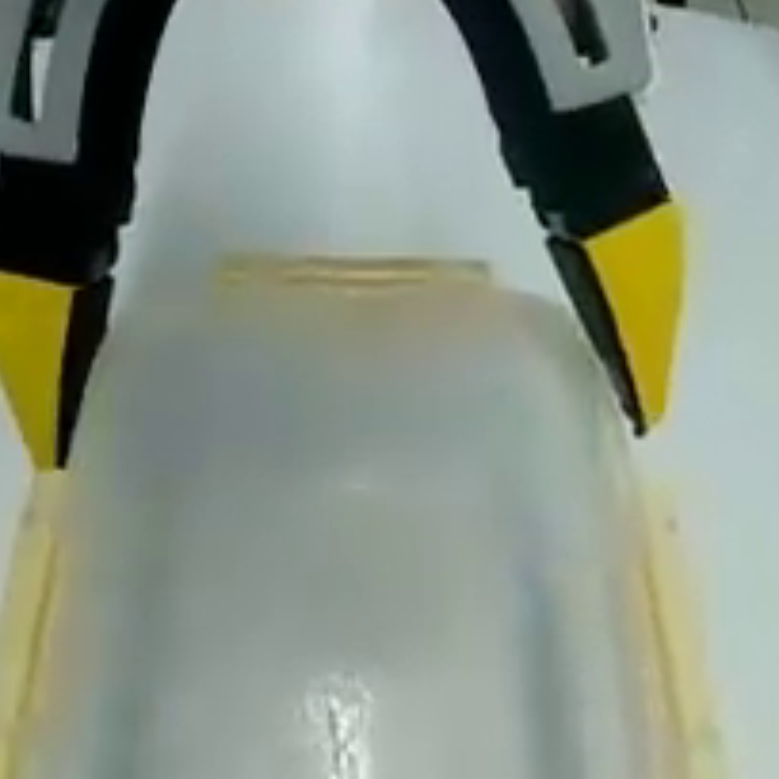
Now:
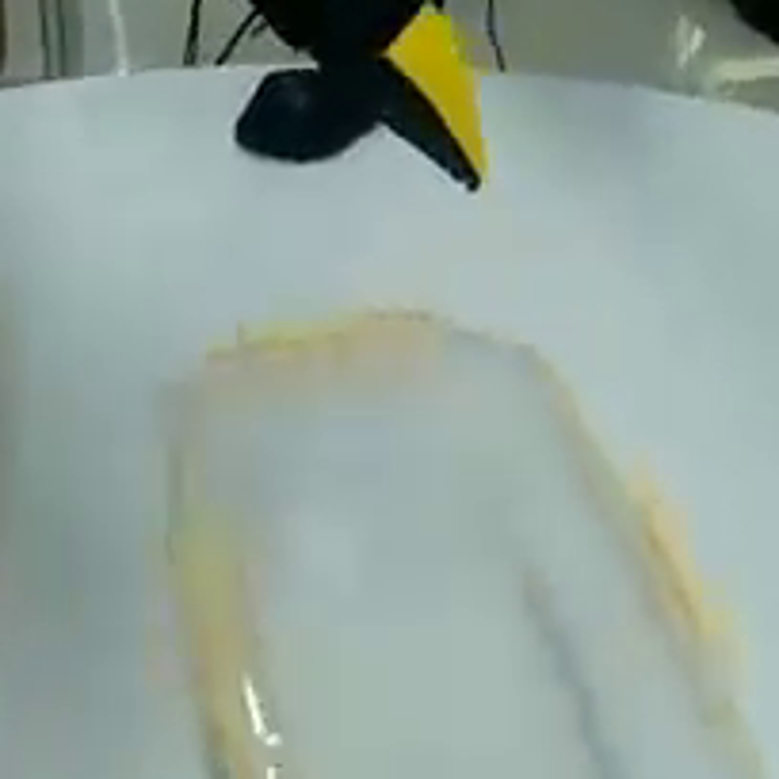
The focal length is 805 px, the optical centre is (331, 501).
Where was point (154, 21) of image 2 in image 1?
out of view
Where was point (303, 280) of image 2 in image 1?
hidden
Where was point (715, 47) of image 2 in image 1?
out of view
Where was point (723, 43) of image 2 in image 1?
out of view
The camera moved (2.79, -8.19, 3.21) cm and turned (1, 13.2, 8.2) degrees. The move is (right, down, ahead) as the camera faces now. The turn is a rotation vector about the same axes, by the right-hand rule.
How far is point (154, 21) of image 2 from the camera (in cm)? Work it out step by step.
Match in image 1: out of view, so can't triangulate
Depth by eye ≈ 213.3 cm
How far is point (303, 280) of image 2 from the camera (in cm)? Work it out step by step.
Match in image 1: hidden, so can't triangulate
Depth by eye ≈ 33.8 cm
